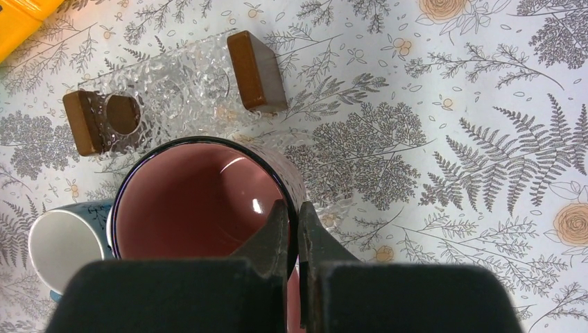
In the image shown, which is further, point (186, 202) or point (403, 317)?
point (186, 202)

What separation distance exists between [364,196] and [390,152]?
0.052 m

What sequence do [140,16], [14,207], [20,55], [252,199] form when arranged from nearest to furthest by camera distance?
1. [252,199]
2. [140,16]
3. [20,55]
4. [14,207]

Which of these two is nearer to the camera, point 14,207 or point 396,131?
point 396,131

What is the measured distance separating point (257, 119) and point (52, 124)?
0.908 feet

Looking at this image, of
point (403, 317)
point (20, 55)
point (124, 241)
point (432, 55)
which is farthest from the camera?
point (20, 55)

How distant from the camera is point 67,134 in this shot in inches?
14.79

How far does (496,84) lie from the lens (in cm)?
26.9

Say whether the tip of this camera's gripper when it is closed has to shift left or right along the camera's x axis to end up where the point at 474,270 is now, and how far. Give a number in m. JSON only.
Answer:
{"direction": "right", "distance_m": 0.021}

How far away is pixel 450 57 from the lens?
274 millimetres

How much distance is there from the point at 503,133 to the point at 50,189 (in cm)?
53.4

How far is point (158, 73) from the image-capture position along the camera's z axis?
1.085ft

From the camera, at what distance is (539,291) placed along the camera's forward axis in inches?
11.28

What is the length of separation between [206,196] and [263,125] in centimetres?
14.7

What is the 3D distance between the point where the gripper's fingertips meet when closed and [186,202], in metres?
0.069

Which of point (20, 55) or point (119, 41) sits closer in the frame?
point (119, 41)

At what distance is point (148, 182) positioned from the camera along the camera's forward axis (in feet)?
0.477

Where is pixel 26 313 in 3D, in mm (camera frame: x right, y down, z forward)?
(-397, 210, 437)

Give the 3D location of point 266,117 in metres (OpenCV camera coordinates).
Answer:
(-0.032, -0.055, 0.316)

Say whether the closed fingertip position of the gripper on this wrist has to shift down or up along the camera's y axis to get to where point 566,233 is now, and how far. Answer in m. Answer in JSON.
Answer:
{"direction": "down", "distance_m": 0.040}

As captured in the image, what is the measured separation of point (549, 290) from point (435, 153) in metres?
0.171

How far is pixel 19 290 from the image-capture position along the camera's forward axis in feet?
1.423

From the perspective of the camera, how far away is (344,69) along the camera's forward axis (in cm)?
29.5

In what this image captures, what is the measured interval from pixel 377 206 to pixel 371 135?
72mm

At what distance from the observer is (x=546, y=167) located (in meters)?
0.270

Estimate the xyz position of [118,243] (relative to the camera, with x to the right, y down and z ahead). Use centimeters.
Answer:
(-8.2, 3.4, 13.7)

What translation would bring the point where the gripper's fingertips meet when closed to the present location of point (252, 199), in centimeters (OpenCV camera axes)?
(-2.9, 0.1, 4.9)
